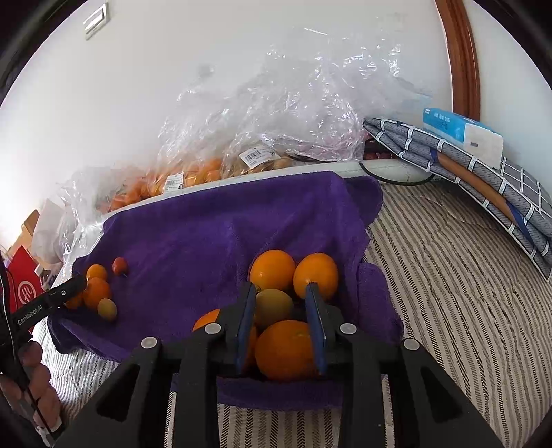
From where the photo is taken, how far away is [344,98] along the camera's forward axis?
0.679 ft

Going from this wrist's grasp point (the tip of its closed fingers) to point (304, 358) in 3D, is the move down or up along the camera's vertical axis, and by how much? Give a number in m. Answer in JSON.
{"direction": "down", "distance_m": 0.025}

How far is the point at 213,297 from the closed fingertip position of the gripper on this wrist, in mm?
69

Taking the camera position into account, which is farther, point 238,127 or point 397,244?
point 238,127

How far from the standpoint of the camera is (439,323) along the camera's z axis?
0.366 ft

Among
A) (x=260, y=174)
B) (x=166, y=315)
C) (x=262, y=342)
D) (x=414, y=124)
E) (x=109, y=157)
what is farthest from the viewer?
(x=109, y=157)

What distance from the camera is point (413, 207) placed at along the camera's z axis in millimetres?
210

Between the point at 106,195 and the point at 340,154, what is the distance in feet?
1.353

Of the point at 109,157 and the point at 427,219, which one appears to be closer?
the point at 427,219

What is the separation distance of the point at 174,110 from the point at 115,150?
0.200 meters

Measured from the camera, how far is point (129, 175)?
36.9 centimetres

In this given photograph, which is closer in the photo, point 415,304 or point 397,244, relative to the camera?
point 415,304

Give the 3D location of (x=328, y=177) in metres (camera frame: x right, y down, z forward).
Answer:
(0.051, -0.060, 0.216)

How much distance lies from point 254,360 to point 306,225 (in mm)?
136

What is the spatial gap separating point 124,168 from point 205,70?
26.6 cm

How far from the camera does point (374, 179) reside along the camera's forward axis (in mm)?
209

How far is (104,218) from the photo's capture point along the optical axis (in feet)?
0.962

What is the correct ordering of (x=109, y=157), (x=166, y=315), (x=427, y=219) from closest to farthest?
(x=166, y=315), (x=427, y=219), (x=109, y=157)

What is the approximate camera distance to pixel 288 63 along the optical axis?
0.760 feet

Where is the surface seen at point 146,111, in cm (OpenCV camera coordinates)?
(-28.0, -25.8, 32.5)

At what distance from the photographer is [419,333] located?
0.369ft

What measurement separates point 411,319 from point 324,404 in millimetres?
87

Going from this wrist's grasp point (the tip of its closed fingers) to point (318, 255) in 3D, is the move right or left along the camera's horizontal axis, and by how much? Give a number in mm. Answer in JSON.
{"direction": "right", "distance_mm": 25}

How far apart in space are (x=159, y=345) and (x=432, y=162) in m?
0.293

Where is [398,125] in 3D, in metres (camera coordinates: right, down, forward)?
(0.148, -0.136, 0.210)

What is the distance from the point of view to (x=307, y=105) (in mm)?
263

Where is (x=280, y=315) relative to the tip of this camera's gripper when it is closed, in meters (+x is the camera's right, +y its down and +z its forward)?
(-0.001, 0.012, -0.008)
